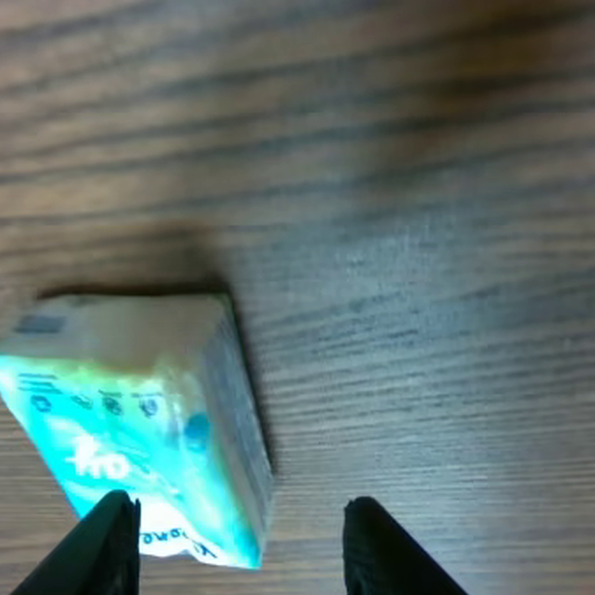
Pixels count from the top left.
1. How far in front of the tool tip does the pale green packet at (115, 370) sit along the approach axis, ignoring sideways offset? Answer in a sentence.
The approach-axis offset between the TCP and the pale green packet at (115, 370) is 2.5 centimeters.
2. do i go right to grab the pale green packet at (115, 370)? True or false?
false
